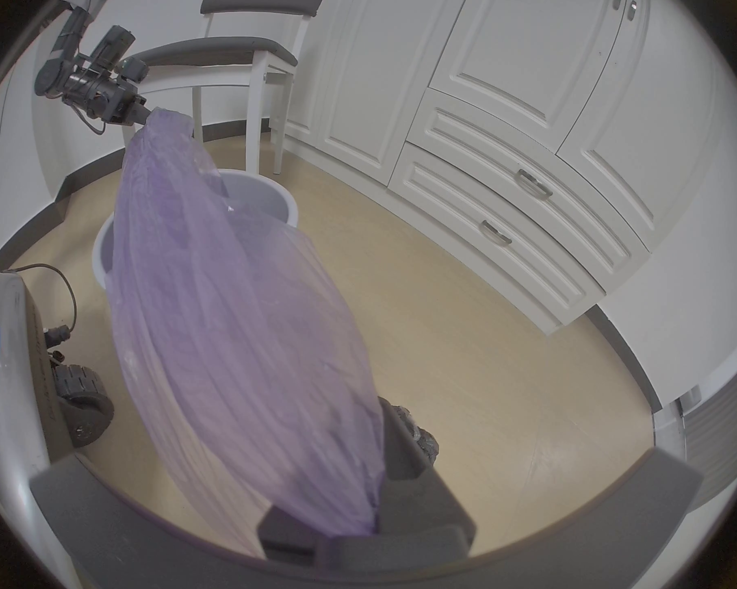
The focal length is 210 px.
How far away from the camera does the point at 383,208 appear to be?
2.556ft

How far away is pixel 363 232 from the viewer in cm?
63.7

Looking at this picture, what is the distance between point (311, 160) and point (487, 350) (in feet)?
3.352

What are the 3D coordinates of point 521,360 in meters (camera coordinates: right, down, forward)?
(0.438, 0.190, 0.511)

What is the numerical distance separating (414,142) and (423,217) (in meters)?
0.253

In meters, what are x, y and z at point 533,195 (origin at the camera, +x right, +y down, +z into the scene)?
(0.447, -0.264, 0.447)

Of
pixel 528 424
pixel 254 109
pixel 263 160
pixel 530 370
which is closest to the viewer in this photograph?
pixel 254 109

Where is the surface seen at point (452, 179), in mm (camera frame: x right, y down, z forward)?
(259, -349, 567)

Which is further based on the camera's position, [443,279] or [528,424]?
[443,279]

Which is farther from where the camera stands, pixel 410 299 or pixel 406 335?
pixel 410 299

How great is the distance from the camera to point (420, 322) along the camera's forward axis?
0.484 m

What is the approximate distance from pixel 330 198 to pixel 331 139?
0.930 ft

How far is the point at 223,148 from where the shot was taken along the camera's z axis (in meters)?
0.771

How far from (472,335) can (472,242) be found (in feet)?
1.020

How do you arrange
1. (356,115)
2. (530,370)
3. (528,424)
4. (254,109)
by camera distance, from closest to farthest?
(254,109) → (528,424) → (530,370) → (356,115)

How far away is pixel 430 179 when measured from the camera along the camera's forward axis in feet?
1.997

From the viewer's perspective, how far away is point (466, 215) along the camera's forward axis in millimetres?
604

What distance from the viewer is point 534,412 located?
417 mm

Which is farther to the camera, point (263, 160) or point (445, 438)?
point (263, 160)

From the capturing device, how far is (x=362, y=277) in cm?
51.7

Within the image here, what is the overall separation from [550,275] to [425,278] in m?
0.398

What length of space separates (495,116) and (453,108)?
117 mm

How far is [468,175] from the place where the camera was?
0.531m
